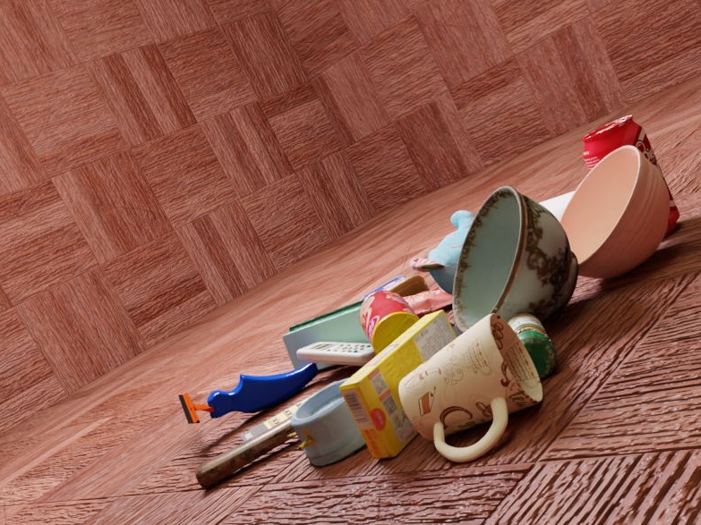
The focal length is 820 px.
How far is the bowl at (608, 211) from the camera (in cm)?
89.9
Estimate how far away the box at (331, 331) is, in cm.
116.6
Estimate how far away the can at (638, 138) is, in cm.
97.6
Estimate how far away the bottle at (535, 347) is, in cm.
75.5
